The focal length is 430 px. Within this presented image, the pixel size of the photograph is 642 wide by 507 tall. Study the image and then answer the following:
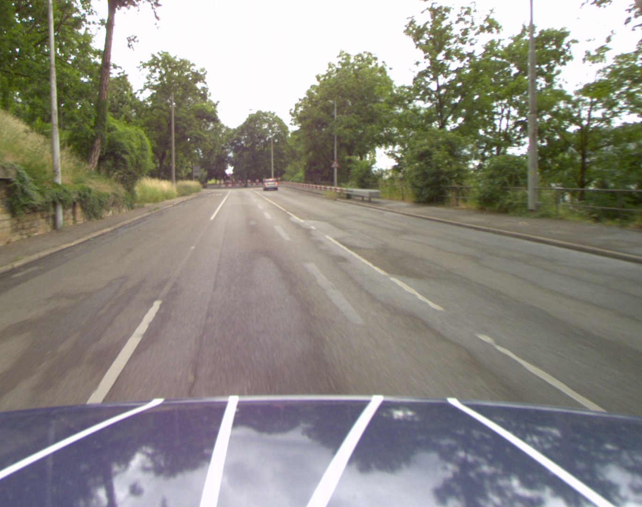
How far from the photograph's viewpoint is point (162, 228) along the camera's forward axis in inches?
575

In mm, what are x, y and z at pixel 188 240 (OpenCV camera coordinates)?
(-3727, -328, 11472)

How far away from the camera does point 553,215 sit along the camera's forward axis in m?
14.1

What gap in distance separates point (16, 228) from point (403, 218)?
45.0 ft

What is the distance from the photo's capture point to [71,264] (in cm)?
838

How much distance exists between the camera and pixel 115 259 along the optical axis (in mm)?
8911

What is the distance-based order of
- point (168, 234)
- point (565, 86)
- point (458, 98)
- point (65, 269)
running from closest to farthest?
point (65, 269) → point (168, 234) → point (458, 98) → point (565, 86)

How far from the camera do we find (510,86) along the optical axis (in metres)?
27.3

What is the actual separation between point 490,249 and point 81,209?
41.6ft

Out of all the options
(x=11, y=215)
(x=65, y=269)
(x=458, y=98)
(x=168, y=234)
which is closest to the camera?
(x=65, y=269)

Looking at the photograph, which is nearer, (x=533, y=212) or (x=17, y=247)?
(x=17, y=247)

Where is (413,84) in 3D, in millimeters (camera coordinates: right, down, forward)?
(4852, -9267, 23646)

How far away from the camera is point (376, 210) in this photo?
21546mm

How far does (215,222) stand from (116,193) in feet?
19.9

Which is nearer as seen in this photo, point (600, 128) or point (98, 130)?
point (98, 130)

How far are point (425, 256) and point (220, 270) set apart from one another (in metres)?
4.24

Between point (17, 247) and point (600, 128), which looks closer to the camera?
point (17, 247)

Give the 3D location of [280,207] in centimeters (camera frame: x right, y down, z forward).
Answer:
(-242, -255, 2367)

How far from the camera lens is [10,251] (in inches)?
352

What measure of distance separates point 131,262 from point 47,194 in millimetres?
4857

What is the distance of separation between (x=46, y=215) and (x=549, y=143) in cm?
2955

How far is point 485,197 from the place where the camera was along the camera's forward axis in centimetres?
1671

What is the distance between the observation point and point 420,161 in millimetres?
21810
